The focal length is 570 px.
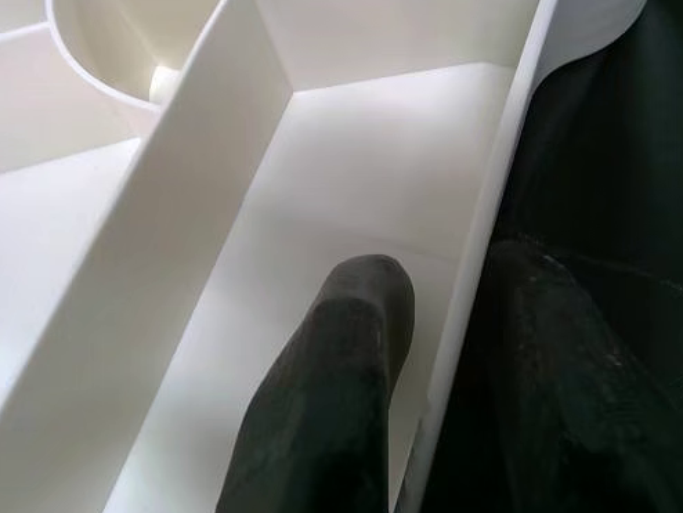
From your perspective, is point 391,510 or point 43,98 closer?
point 391,510

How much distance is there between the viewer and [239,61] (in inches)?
4.87

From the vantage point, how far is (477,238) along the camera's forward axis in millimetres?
71

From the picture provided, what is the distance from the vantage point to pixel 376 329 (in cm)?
7.2

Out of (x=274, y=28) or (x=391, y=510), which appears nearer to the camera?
(x=391, y=510)

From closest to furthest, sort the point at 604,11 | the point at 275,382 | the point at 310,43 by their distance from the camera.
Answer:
the point at 275,382 < the point at 604,11 < the point at 310,43

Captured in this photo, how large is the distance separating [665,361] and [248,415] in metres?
0.07

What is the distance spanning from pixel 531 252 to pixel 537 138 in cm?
4.2

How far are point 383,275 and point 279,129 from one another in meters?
0.07

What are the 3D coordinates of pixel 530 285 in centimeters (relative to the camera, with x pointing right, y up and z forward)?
(2.5, -0.4, 7.3)

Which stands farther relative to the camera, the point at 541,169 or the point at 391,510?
the point at 541,169

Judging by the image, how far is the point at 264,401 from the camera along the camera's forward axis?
0.07 m

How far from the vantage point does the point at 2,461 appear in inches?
3.60

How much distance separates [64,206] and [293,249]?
2.49 inches

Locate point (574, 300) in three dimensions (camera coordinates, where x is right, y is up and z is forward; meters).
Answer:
(0.030, -0.006, 0.070)

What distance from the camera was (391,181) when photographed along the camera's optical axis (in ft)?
0.42

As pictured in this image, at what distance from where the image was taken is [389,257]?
0.330 feet

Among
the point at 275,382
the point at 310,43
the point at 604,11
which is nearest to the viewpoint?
the point at 275,382

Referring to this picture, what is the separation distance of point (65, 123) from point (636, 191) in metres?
0.13

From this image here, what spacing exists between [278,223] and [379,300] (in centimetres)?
5.8

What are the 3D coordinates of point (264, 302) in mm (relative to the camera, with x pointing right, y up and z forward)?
(-16, -10, 124)

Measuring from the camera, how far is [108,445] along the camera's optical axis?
0.11 metres

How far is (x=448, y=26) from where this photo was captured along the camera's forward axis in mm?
121
